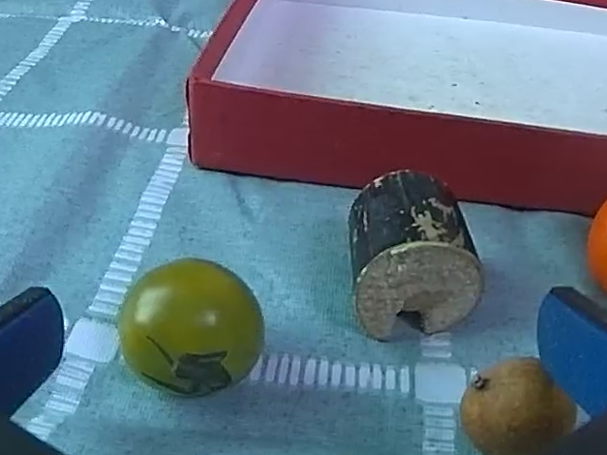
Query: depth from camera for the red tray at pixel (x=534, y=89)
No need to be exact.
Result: The z-distance from the camera to the red tray at pixel (x=534, y=89) is 32 cm.
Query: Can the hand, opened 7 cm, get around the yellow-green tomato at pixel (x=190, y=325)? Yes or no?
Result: Yes
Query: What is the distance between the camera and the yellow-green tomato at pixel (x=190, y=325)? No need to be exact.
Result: The distance between the lens and the yellow-green tomato at pixel (x=190, y=325) is 15 cm.
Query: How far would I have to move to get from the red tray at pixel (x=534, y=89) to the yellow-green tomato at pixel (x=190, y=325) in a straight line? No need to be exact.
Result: The straight-line distance between the red tray at pixel (x=534, y=89) and the yellow-green tomato at pixel (x=190, y=325) is 22 cm.
